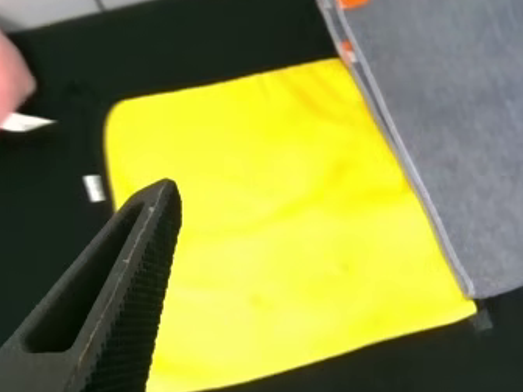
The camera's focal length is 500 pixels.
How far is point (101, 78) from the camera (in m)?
0.46
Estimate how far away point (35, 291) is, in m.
0.40
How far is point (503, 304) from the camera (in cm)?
45.0
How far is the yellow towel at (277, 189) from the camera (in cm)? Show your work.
Actual size ≈ 27.2 cm
Edges: (254, 74), (312, 361)
Size in pixels = √((312 − 254)² + (361 − 74)²) = 293 px
Distance from the camera = focal length × actual size / size in pixels = 500 × 27.2 / 293 = 46.4 cm
